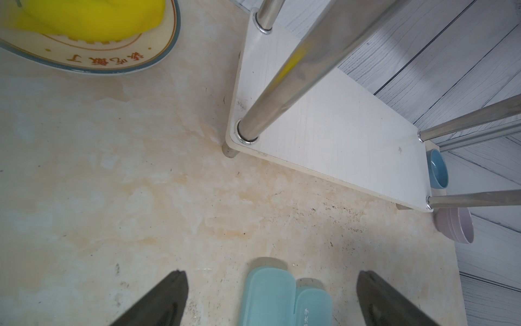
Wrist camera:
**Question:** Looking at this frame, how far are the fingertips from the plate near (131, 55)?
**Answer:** 10.4 in

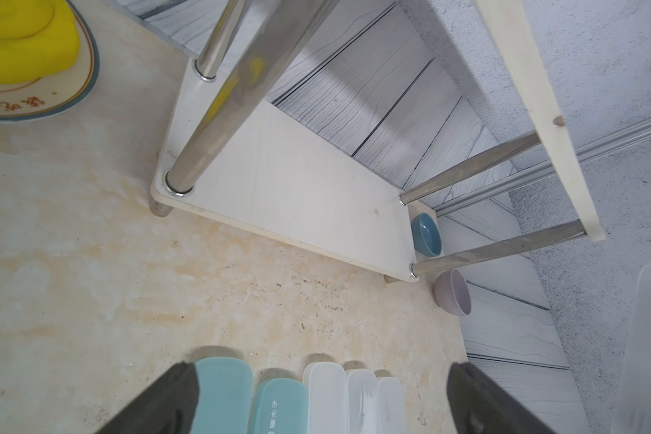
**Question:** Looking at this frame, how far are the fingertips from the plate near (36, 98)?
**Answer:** 13.9 in

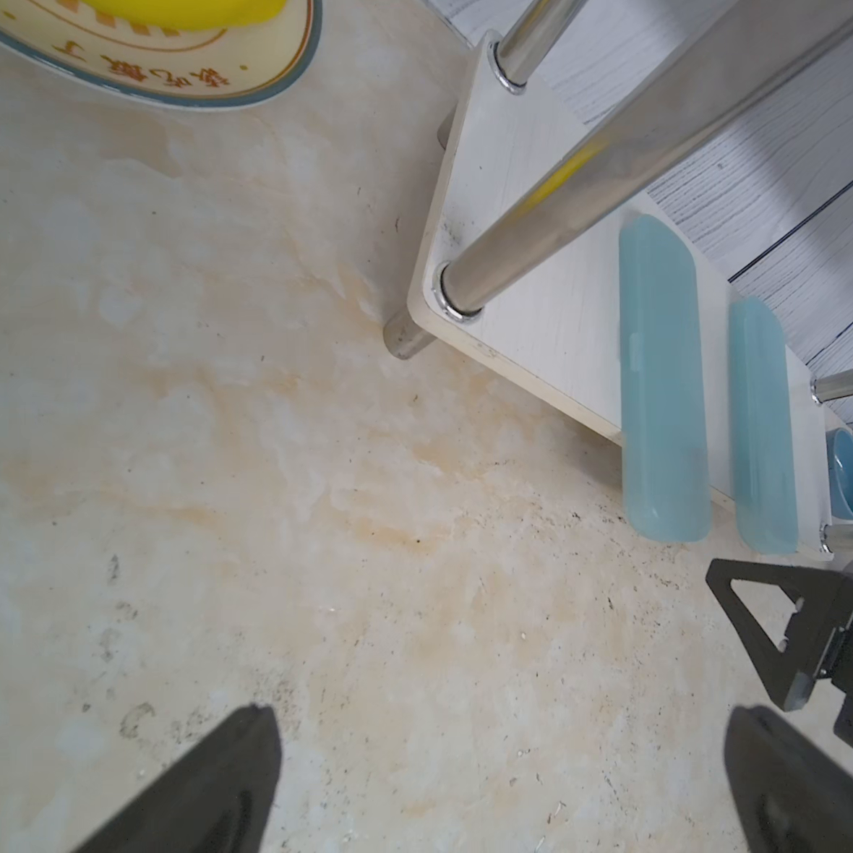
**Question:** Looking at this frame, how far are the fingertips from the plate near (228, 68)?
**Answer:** 11.8 in

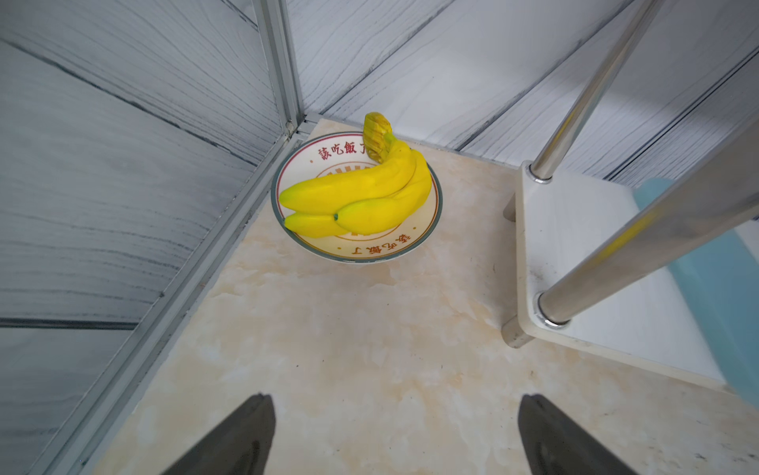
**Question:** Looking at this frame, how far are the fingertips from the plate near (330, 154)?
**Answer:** 12.4 in

